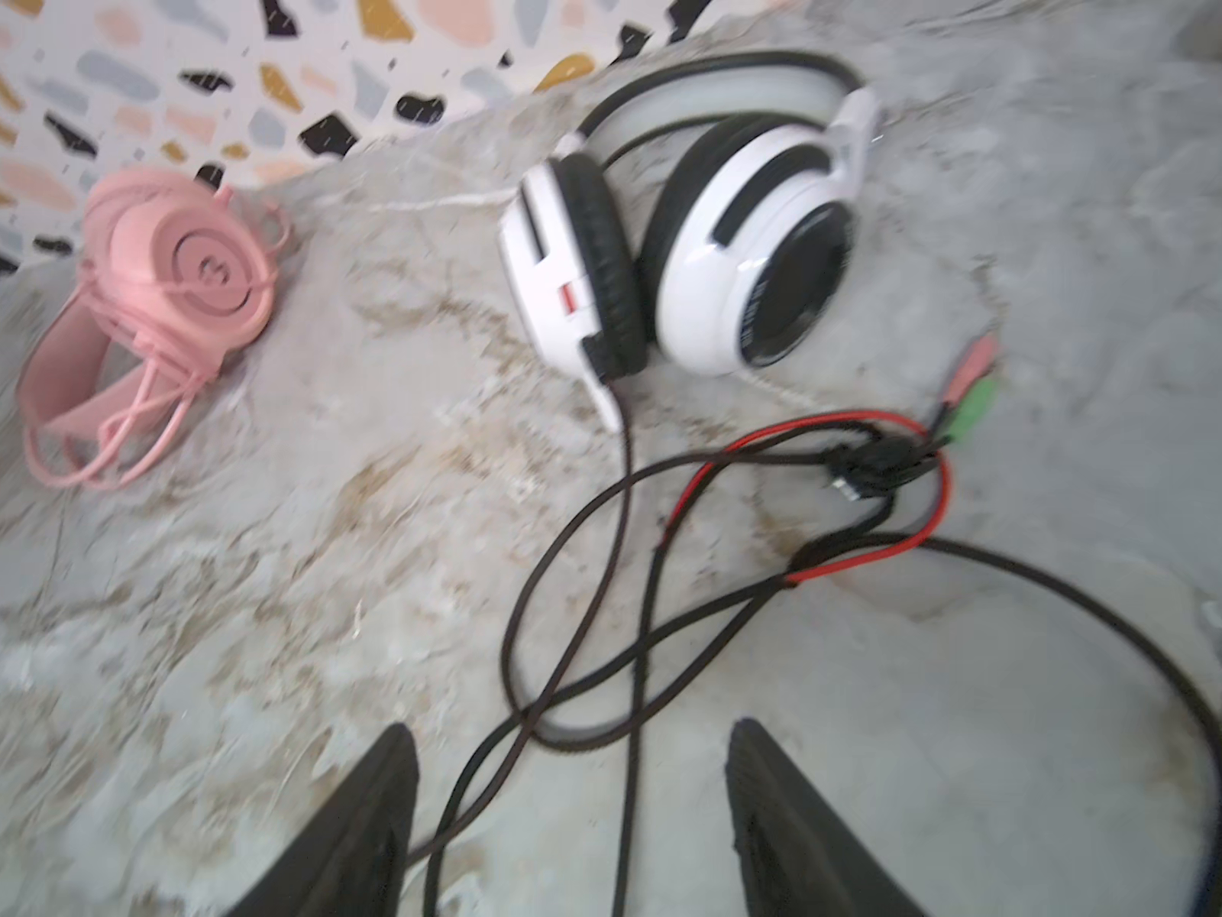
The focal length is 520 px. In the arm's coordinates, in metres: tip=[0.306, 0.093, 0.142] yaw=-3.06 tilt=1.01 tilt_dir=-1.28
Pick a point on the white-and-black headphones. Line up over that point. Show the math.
White-and-black headphones: at (707, 238)
Going straight down, the gripper lands at: (668, 754)
Error right in the picture ≈ 0.044 m
Error up in the picture ≈ 0.154 m
Picture right, in the arm's axes = (cos(yaw), sin(yaw)) = (cos(-3.06), sin(-3.06)) = (-0.997, -0.082)
Picture up, in the arm's axes = (-sin(yaw), cos(yaw)) = (0.082, -0.997)
Move = error right × picture right + error up × picture up = 0.044 × (-0.997, -0.082) + 0.154 × (0.082, -0.997) = (-0.031, -0.157) m
Goal = tip + move = (0.306, 0.093) + (-0.031, -0.157) = (0.275, -0.064) m
Distance to move = √((-0.031)² + (-0.157)²) = 0.160 m
Lined up before the move (within 0.02 m)? 0.160 ≥ 0.02, so no
